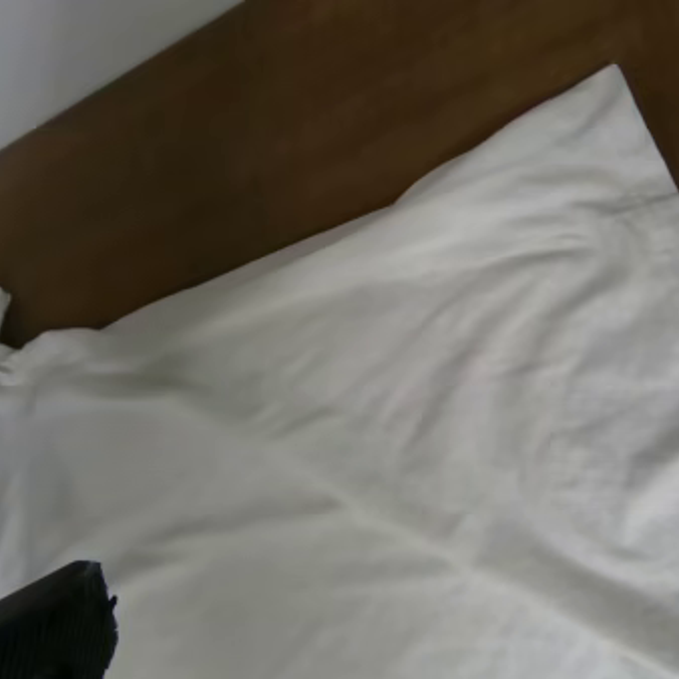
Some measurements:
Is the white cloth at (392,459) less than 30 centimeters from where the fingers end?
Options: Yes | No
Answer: Yes
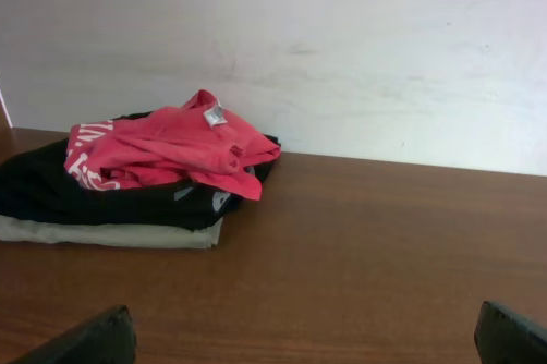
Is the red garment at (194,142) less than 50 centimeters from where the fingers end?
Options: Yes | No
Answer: Yes
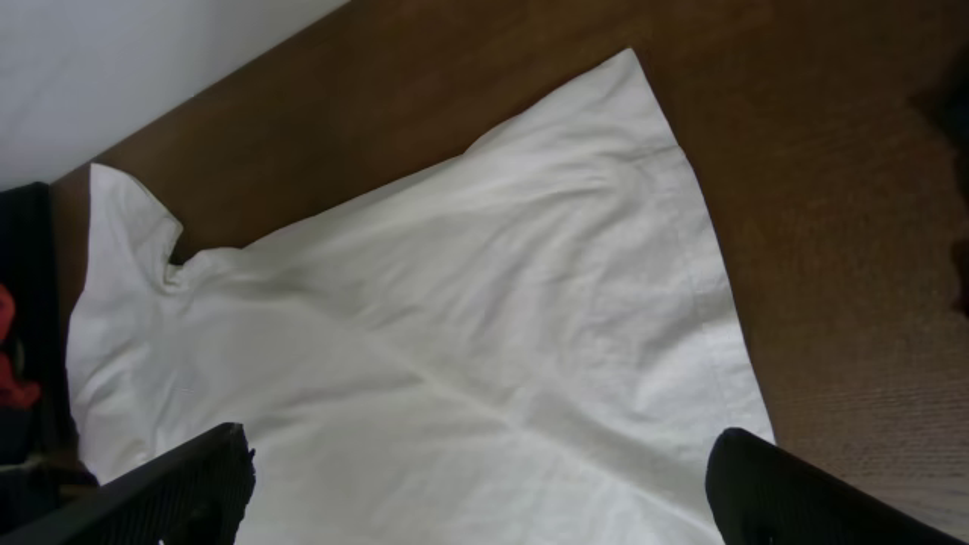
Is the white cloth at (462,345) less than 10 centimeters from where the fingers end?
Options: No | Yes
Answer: No
